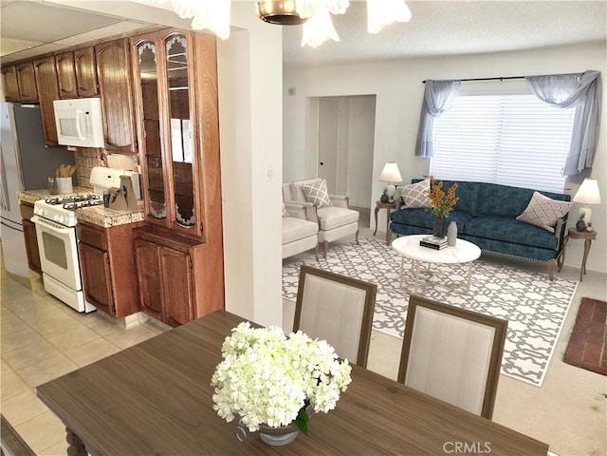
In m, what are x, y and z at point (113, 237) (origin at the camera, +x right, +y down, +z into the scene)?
(-1.52, 0.08, 3.41)

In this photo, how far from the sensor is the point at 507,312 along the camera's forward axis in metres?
3.92

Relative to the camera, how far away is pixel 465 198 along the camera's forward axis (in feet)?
18.8

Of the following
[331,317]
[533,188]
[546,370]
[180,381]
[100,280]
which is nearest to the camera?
[180,381]

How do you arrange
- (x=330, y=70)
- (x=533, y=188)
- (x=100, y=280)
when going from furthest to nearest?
(x=330, y=70)
(x=533, y=188)
(x=100, y=280)

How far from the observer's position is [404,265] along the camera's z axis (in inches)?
204

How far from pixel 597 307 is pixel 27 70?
6.29m

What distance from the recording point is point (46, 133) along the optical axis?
14.8 feet

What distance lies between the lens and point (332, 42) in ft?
15.8

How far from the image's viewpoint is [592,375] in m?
2.96

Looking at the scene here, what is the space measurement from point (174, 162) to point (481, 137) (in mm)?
4306

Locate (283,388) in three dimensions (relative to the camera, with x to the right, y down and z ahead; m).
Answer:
(-0.05, 0.41, 1.08)

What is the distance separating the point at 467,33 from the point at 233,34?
2.61 m

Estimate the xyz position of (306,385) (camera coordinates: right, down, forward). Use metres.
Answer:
(0.01, 0.42, 1.14)

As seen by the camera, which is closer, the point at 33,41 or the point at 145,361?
the point at 145,361

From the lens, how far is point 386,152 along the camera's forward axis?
668 centimetres

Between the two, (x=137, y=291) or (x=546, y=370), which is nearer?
(x=546, y=370)

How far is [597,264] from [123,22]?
218 inches

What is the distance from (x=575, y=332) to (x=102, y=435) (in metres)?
3.67

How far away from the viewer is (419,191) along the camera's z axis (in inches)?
229

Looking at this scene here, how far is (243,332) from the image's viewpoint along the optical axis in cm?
127

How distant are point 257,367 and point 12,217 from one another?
4.16 meters

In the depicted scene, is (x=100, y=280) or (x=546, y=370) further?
(x=100, y=280)
